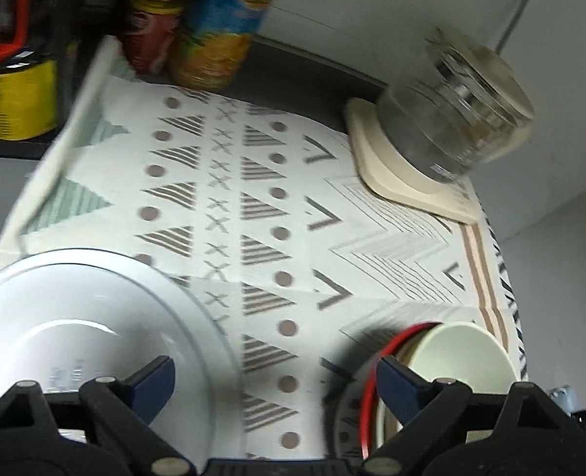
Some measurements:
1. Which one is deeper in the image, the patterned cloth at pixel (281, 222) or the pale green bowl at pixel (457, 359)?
patterned cloth
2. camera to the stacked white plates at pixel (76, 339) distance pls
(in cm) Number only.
20.7
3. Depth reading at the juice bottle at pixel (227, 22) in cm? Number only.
30.2
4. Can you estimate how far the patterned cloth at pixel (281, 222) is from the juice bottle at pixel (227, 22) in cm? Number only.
20.4
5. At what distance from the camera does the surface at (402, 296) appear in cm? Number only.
36.6
